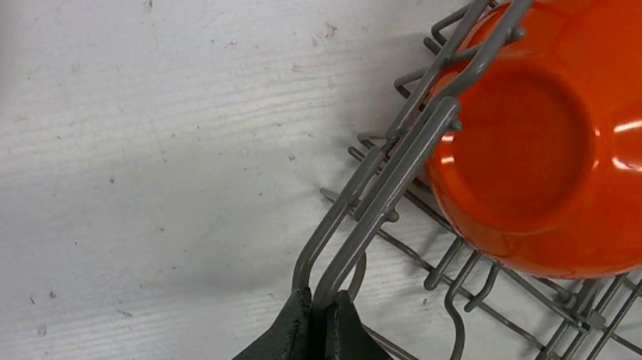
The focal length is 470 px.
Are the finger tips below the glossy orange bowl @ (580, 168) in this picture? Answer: yes
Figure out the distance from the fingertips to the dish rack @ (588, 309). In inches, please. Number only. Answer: 7.0
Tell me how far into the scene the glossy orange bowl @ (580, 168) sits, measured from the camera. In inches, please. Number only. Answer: 5.4
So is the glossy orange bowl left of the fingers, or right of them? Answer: right
